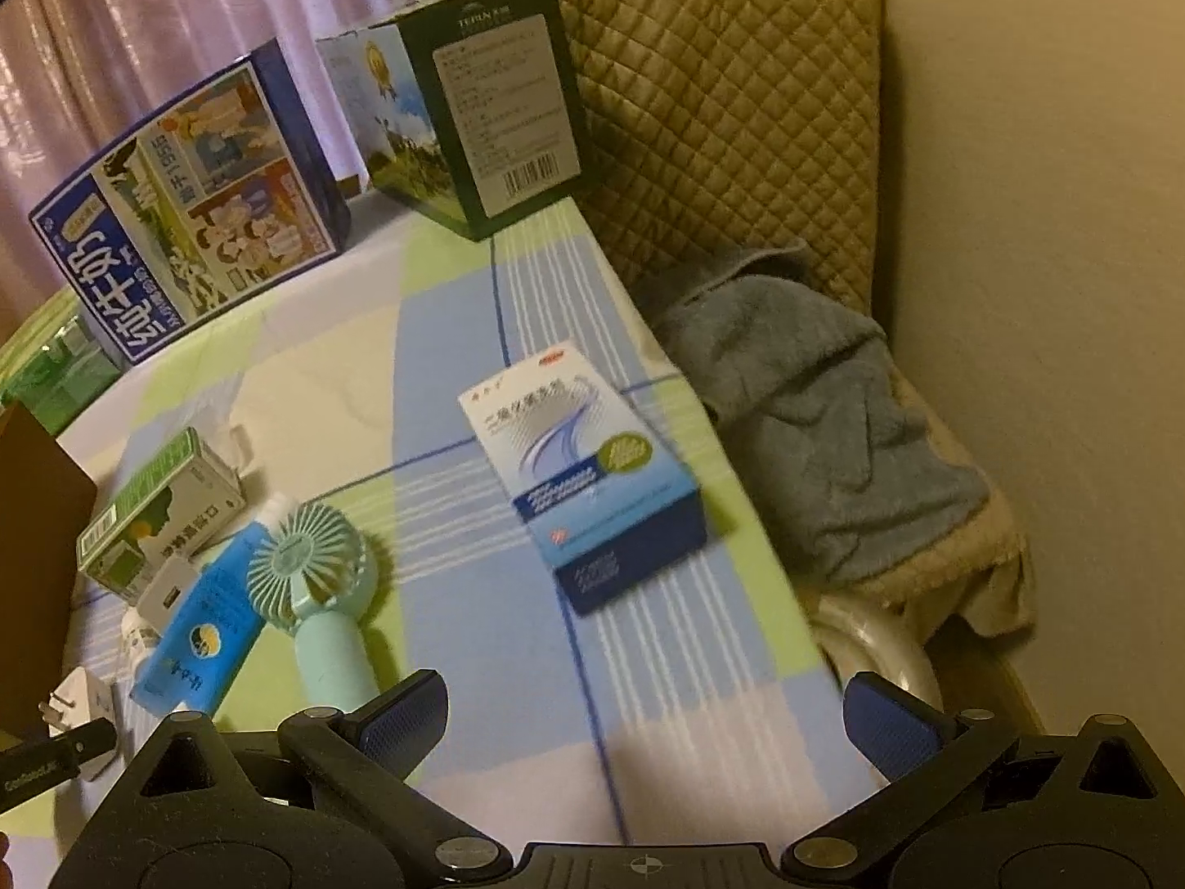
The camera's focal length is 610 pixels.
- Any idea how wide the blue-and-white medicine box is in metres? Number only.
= 0.064
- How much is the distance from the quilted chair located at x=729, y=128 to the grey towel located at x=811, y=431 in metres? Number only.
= 0.360
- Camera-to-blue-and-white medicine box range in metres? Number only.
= 0.237
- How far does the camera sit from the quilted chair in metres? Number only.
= 0.577
